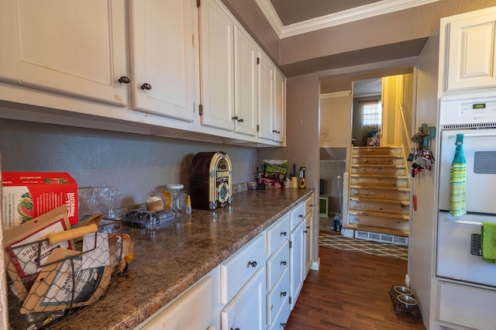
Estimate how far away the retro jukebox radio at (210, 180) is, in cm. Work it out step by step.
Opposite edges: (210, 151), (210, 209)
Actual span: about 37.9 cm
Span in the image = 209 - 151 = 58 px
Focal length: about 210 px
Depth = focal length * actual span / span in the image = 210 * 37.9 / 58 = 137.2 cm
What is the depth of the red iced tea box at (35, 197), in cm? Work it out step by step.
Opposite edges: (2, 200), (78, 200)
Actual span: about 18.2 cm
Span in the image = 78 - 2 = 76 px
Depth = focal length * actual span / span in the image = 210 * 18.2 / 76 = 50.3 cm
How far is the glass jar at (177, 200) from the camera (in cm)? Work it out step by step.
Opposite edges: (174, 183), (182, 213)
Actual span: about 18.8 cm
Span in the image = sqrt((182 - 174)^2 + (213 - 183)^2) = 31 px
Depth = focal length * actual span / span in the image = 210 * 18.8 / 31 = 127.4 cm
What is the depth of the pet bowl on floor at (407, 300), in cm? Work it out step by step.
Opposite edges: (396, 297), (417, 303)
Actual span: about 18.2 cm
Span in the image = sqrt((417 - 396)^2 + (303 - 297)^2) = 22 px
Depth = focal length * actual span / span in the image = 210 * 18.2 / 22 = 173.7 cm
